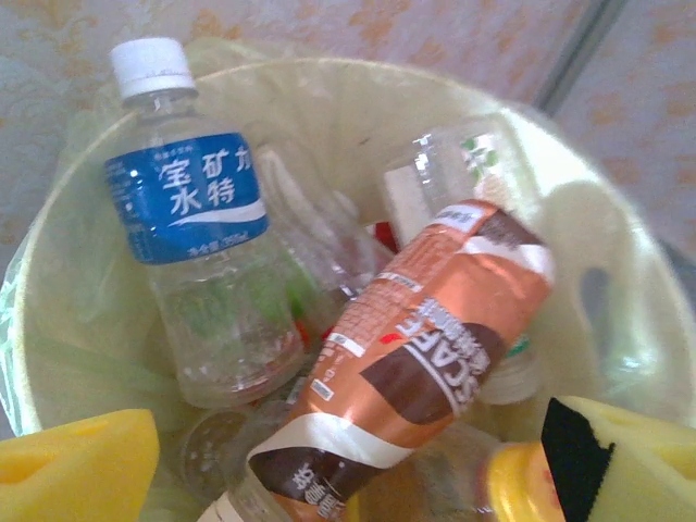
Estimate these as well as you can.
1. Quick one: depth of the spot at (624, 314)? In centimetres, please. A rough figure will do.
21cm
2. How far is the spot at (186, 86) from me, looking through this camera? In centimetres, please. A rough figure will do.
18cm
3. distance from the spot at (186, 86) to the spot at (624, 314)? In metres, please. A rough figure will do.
0.23m
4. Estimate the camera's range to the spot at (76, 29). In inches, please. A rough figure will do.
8in
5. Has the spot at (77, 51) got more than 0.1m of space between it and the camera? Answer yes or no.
yes
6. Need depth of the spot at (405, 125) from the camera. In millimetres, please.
249mm
